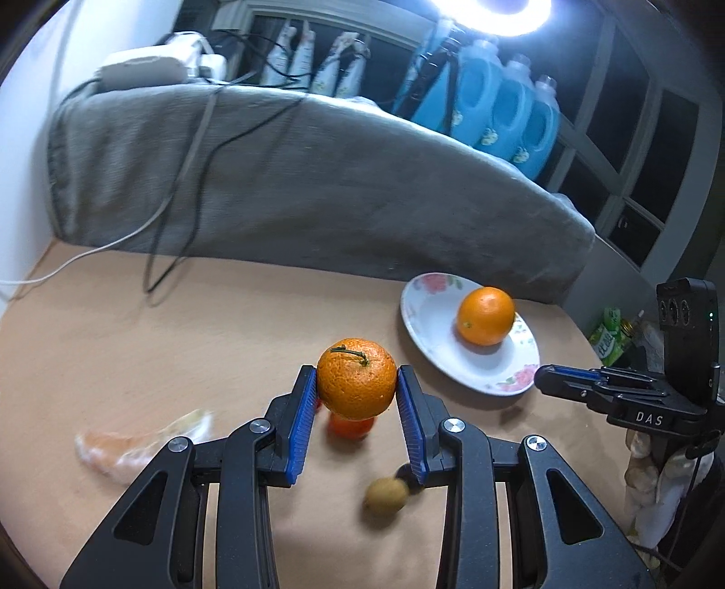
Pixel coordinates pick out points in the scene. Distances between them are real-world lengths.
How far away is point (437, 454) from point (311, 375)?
0.063 metres

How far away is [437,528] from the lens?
141 millimetres

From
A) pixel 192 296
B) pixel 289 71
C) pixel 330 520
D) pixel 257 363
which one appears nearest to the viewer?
pixel 330 520

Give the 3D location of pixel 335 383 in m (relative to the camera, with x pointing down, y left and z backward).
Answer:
(0.034, 0.009, -0.111)

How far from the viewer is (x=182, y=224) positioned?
0.255 metres

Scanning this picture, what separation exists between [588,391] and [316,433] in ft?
0.652

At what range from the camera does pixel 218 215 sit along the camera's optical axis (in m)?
0.258

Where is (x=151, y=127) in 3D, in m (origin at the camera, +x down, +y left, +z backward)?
(-0.165, 0.197, -0.172)

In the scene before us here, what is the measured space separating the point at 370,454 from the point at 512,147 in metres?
0.637

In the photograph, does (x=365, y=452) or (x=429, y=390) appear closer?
(x=365, y=452)

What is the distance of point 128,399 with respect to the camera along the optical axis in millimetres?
143

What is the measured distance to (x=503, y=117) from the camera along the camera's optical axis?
0.452 metres

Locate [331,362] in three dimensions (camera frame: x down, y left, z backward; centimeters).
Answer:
(2.6, 1.1, -11.7)

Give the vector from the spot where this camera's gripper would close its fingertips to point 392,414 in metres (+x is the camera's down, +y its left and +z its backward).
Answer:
(0.057, -0.029, -0.082)

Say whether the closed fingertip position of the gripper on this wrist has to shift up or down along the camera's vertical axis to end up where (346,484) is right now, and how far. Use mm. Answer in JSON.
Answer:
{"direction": "down", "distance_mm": 88}

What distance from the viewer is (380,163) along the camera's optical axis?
0.252 m

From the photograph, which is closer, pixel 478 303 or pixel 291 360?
pixel 291 360

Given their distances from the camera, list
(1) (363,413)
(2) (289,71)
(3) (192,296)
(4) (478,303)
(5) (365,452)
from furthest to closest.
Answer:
(2) (289,71), (4) (478,303), (3) (192,296), (5) (365,452), (1) (363,413)

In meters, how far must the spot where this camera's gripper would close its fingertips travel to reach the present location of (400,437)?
0.104

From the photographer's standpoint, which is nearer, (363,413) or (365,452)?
(363,413)

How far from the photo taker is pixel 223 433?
0.159m

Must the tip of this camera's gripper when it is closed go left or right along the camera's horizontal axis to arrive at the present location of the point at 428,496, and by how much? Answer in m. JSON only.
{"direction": "right", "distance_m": 0.052}

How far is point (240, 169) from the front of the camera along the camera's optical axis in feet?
0.760

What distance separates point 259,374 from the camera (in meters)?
0.204

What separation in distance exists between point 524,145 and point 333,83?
500 mm

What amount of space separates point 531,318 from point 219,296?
17.74 inches

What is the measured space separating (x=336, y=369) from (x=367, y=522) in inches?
4.67
